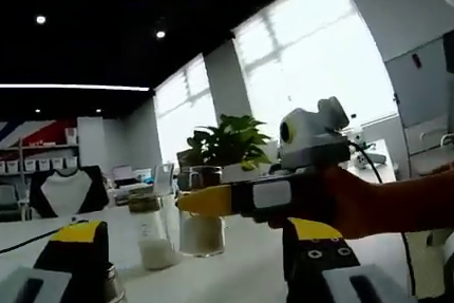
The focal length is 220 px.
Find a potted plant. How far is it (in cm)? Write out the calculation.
Pixel: (230, 145)
Endpoints: (190, 148), (261, 148)
Apparent span = 261 - 190 = 71 px
True span ≈ 35.0 cm
Depth = focal length · true span / apparent span = 220 · 35.0 / 71 = 108.5 cm
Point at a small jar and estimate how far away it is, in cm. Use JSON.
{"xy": [158, 256], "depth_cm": 29.4}
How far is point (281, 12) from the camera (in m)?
2.438
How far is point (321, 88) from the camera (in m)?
2.129
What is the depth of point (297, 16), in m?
2.275
